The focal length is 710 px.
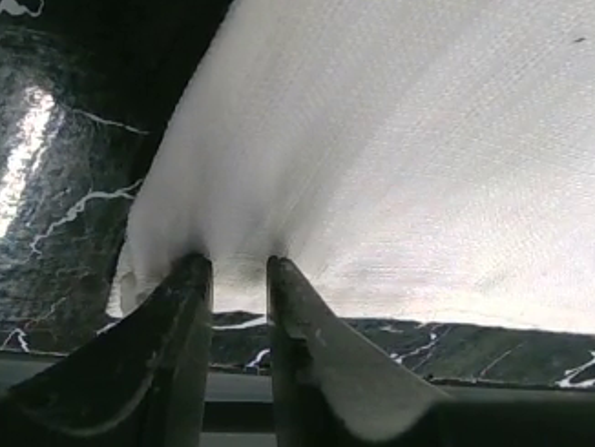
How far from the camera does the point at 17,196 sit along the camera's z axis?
0.398 ft

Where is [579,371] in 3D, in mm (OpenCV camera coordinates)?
(97, 50, 256)

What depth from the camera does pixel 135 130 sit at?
0.375 ft

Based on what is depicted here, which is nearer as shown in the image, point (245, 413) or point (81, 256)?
point (81, 256)

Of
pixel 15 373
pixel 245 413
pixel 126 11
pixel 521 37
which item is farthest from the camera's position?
pixel 245 413

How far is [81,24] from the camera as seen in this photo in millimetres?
95

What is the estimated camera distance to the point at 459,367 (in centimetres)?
23.0

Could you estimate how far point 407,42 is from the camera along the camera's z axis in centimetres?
11.4

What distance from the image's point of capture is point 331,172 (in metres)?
0.14

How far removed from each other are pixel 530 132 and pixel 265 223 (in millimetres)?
55

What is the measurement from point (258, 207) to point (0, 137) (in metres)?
0.05

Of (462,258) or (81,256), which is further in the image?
(462,258)

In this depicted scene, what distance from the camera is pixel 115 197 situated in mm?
127

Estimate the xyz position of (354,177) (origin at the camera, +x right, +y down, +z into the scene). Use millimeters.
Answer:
(11, -9, 140)

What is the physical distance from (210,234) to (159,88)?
0.138 feet

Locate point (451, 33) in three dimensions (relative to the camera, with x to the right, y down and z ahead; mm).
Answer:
(25, -31, 115)

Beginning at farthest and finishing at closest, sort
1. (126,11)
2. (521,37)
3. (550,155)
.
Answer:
(550,155)
(521,37)
(126,11)

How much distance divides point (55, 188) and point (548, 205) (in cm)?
10.7

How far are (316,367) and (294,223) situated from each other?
2.46 inches

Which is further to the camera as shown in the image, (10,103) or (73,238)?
(73,238)

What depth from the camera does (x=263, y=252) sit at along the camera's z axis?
0.15 meters

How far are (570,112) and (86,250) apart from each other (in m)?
0.10

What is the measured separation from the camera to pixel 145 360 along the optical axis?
89 mm
